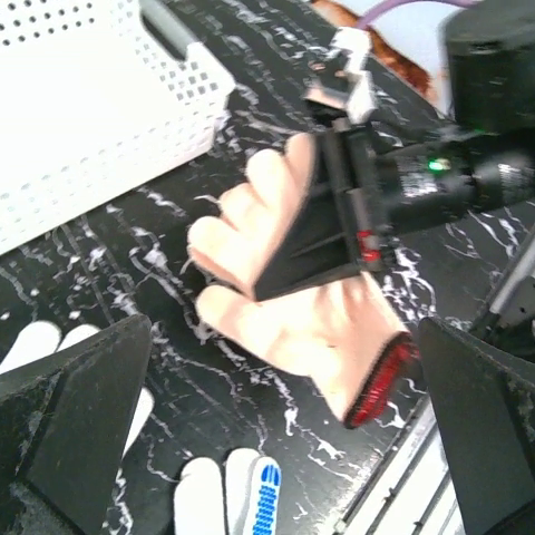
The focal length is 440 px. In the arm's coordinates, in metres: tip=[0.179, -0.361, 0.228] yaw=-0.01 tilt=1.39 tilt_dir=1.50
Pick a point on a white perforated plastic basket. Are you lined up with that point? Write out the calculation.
White perforated plastic basket: at (67, 108)
Spot straight below the gripper: (204, 429)
Error right in the picture ≈ -0.161 m
Error up in the picture ≈ 0.286 m
Picture right, in the arm's axes = (cos(yaw), sin(yaw)) = (cos(-0.01), sin(-0.01)) = (1.000, -0.010)
Picture up, in the arm's axes = (-sin(yaw), cos(yaw)) = (0.010, 1.000)
Move = error right × picture right + error up × picture up = -0.161 × (1.000, -0.010) + 0.286 × (0.010, 1.000) = (-0.158, 0.288) m
Goal = tip + move = (0.179, -0.361) + (-0.158, 0.288) = (0.021, -0.073) m
Distance to move = √((-0.158)² + 0.288²) = 0.328 m
Lined up (within 0.02 m)? 0.328 ≥ 0.02, so no
